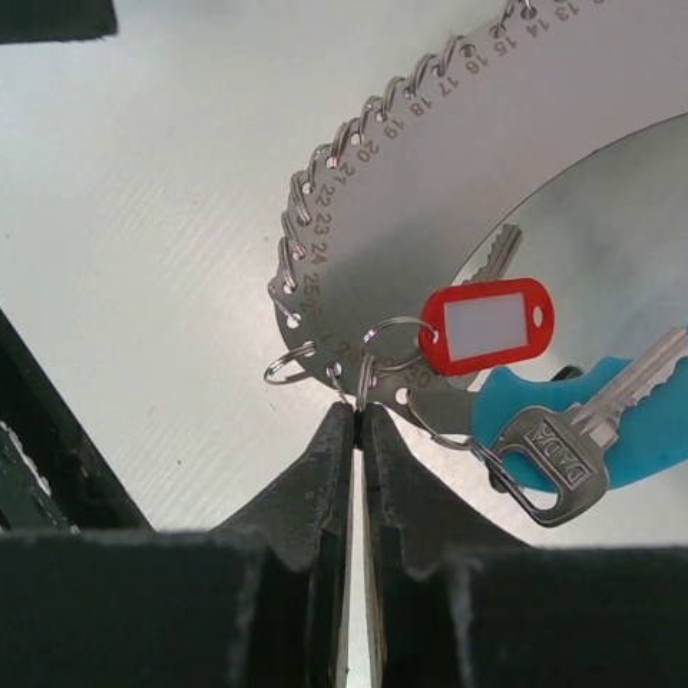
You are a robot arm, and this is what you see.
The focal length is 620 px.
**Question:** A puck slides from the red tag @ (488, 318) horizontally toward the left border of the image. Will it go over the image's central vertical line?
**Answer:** yes

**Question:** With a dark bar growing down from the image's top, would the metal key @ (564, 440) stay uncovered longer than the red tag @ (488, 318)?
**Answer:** yes

